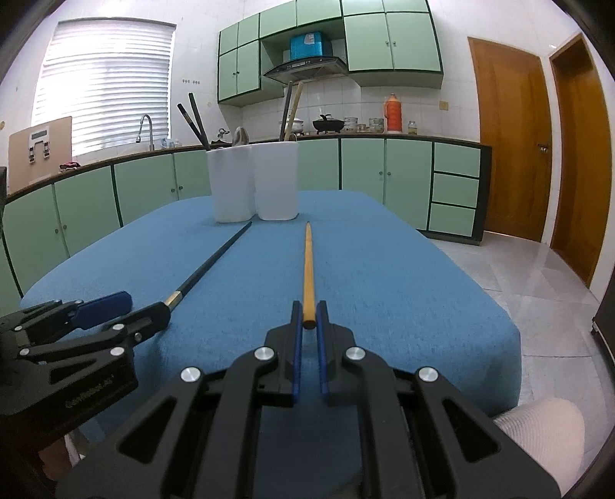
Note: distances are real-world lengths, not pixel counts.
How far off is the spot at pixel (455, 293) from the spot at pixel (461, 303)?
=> 1.4 cm.
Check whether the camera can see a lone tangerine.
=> No.
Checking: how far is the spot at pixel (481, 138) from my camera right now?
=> 155.6 cm.
